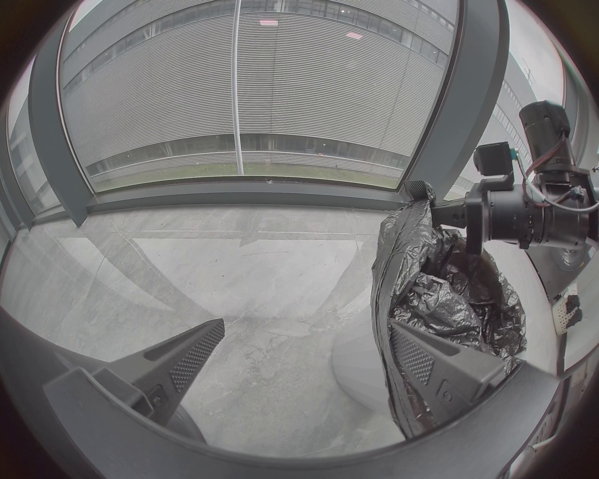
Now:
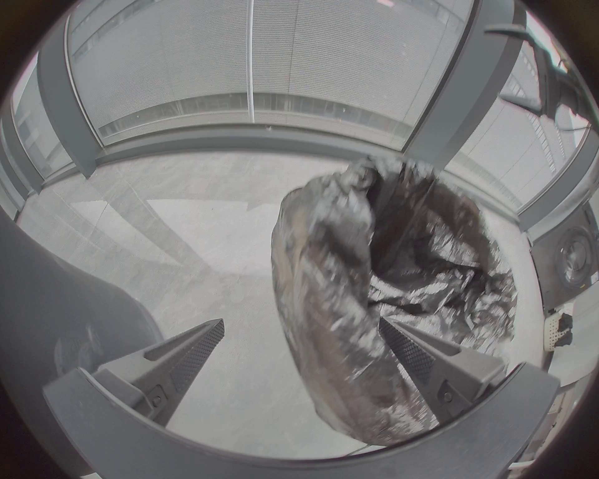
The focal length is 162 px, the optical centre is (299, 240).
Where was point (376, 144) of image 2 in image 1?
[374, 190]
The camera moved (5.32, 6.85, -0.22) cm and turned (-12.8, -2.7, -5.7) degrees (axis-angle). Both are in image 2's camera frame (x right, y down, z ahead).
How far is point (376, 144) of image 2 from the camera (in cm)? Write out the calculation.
In image 1: (374, 190)
Lens distortion: too large to triangulate
Depth ~ 48.4 cm
